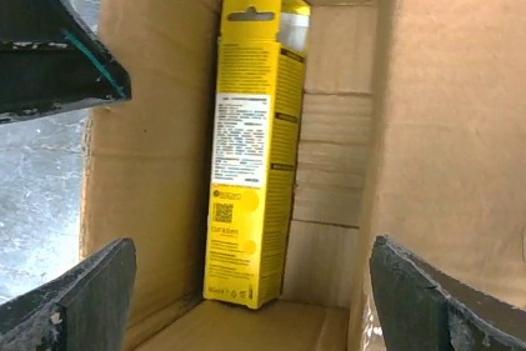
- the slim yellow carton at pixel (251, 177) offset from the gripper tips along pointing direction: 10.8 centimeters
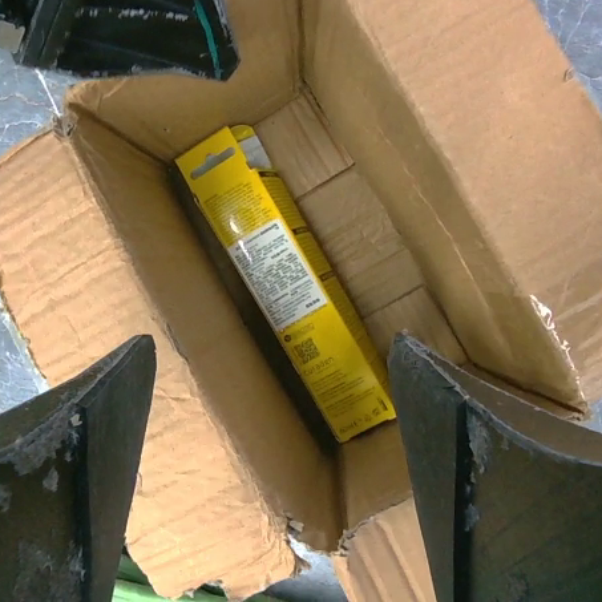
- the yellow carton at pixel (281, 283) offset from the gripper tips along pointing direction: 10.1 centimeters
